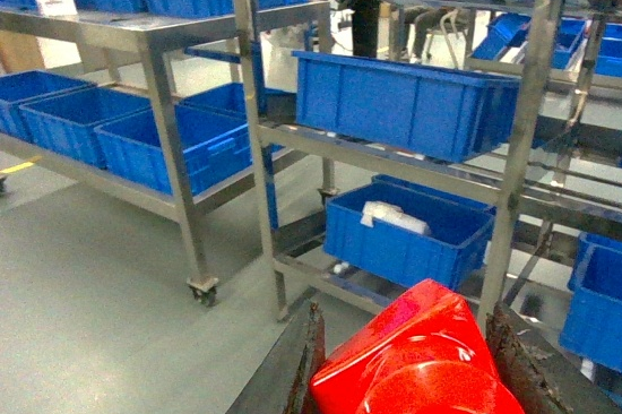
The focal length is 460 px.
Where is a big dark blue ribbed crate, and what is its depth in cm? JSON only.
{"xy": [454, 115], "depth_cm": 91.8}
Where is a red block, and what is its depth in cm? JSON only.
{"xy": [413, 398], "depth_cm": 6.9}
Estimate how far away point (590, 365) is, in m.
1.058
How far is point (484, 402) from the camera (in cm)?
7.0
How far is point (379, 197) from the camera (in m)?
1.552
